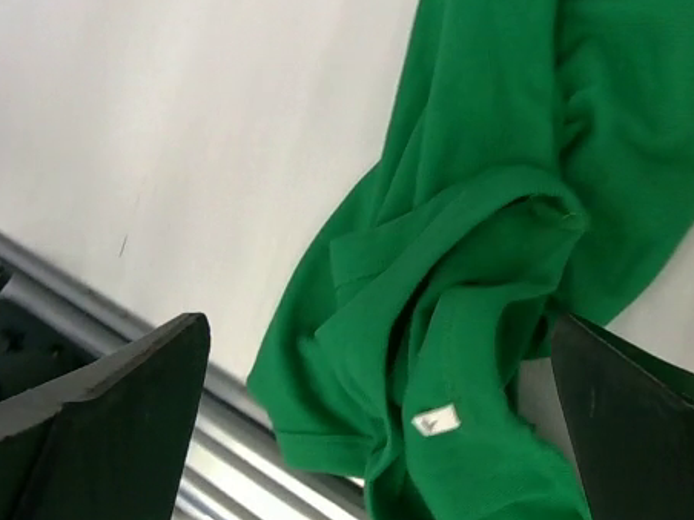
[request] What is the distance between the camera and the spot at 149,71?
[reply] About 441mm.
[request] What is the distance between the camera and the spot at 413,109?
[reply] About 310mm.
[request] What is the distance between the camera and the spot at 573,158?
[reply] About 268mm.
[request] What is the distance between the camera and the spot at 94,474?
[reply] About 95mm.
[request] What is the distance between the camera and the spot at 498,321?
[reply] About 232mm.
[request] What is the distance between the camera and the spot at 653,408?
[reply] About 92mm.
